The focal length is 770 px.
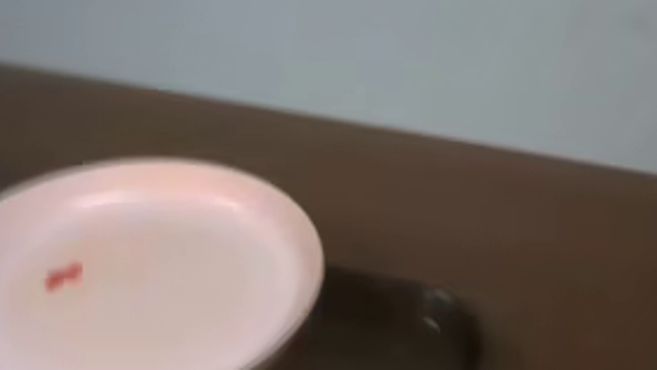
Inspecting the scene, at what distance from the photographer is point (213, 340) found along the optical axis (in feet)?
1.238

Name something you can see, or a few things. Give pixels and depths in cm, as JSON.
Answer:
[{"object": "back plate", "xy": [111, 288], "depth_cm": 41.0}]

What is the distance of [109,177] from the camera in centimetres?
46.4

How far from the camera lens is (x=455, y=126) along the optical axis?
63.4 cm

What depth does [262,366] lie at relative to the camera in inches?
13.67

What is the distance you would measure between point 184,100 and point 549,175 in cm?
31.5

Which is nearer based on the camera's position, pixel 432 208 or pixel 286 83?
pixel 432 208

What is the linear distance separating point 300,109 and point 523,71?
194mm

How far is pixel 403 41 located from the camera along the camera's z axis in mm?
619

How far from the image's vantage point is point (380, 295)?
43.2 cm

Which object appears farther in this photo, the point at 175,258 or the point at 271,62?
the point at 271,62

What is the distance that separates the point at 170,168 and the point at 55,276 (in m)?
0.090

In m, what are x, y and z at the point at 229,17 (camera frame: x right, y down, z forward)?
(-0.078, -0.138, 0.656)

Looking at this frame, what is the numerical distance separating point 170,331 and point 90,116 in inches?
11.85

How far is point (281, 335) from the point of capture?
35.7 centimetres

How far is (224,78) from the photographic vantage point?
2.234 feet

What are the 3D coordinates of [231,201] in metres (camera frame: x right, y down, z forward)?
(-0.053, 0.010, 0.450)

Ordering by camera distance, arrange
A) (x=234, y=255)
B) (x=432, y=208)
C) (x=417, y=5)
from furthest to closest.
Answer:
(x=417, y=5) > (x=432, y=208) > (x=234, y=255)
